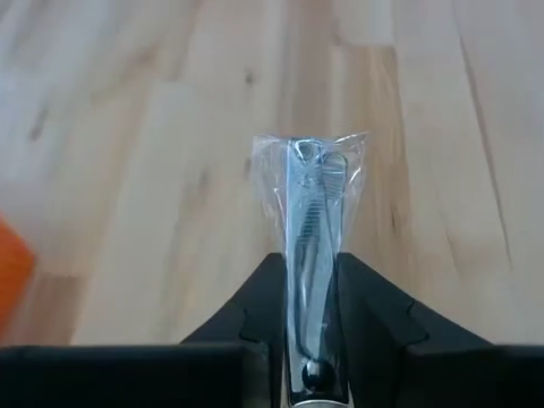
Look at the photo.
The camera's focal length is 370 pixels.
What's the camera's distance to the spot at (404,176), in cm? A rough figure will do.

I'd say 21 cm.

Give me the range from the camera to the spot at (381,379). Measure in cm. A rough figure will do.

Looks like 6 cm.

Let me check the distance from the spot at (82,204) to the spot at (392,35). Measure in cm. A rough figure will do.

Just about 24 cm.

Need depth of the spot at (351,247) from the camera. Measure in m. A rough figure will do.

Its depth is about 0.19 m.

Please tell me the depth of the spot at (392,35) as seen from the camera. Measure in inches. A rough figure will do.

10 in, roughly.

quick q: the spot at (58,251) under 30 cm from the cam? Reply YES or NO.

YES

